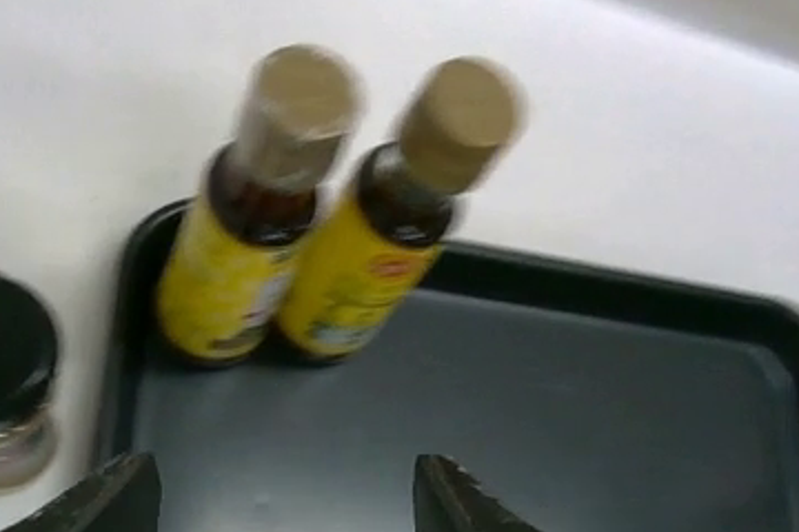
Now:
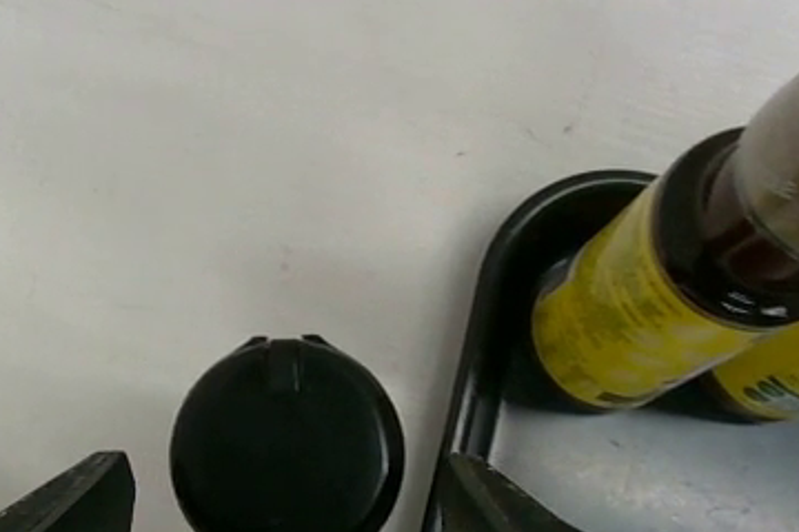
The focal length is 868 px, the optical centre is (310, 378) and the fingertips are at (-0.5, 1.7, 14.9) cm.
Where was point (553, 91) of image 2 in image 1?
[155, 153]
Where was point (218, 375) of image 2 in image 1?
out of view
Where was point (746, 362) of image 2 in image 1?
[295, 305]
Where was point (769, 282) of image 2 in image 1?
[270, 216]
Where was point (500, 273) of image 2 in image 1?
[132, 275]
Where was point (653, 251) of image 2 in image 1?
[209, 210]
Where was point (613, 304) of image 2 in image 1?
[196, 258]
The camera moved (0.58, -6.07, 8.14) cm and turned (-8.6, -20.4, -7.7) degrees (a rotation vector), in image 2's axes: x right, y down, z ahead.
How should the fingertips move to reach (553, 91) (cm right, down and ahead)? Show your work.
Same point in image 1: (155, 153)
Lens distortion: small
With the camera's turn undone = (155, 153) rotated by (8.6, 20.4, 7.7) degrees = (510, 6)
Disparity in y = 6 − 91 = -85 px
Pixels from centre = 6 − 378 = -372 px
Depth = (focal length × move down − pixels from centre × move ahead) ÷ disparity = (868 × (-6.07) − (-372) × 8.14) ÷ (-85) = (-5268.76 − (-3028.08)) ÷ (-85) = -2240.68 ÷ (-85) = 26.4 cm
Right of the camera = (x − centre x) × depth ÷ focal length = (553 − 310) × 26.4 ÷ 868 = 7.4 cm
Down from the camera = (y − centre y) × depth ÷ focal length = (91 − 378) × 26.4 ÷ 868 = -8.7 cm
Offset = (right, down, depth) − fingertips = (7.4, -8.7, 26.4) − (-0.5, 1.7, 14.9) = (7.9, -10.4, 11.5) cm
Would closing now pinch that exact spot? no
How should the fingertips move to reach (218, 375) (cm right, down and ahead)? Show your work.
Same point in image 1: out of view, so can't triangulate
Estimated depth ≈ 15.1 cm
Right of the camera = (x − centre x) × depth ÷ focal length = (218 − 310) × 15.1 ÷ 868 = -1.6 cm
Down from the camera = (y − centre y) × depth ÷ focal length = (375 − 378) × 15.1 ÷ 868 = -0.1 cm
Offset = (right, down, depth) − fingertips = (-1.6, -0.1, 15.1) − (-0.5, 1.7, 14.9) = (-1.1, -1.8, 0.2) cm
Would closing now pinch that exact spot? maybe
